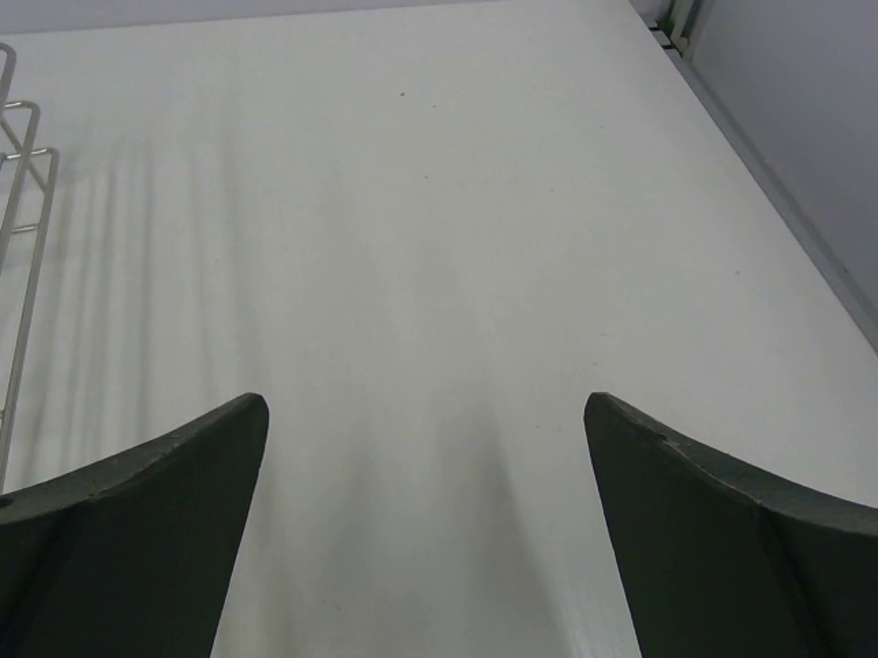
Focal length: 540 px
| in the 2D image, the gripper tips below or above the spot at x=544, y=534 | above |
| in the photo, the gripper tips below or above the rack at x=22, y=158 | below |
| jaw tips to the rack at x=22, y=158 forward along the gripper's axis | 19.7 centimetres |
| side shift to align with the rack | left by 23.7 centimetres |
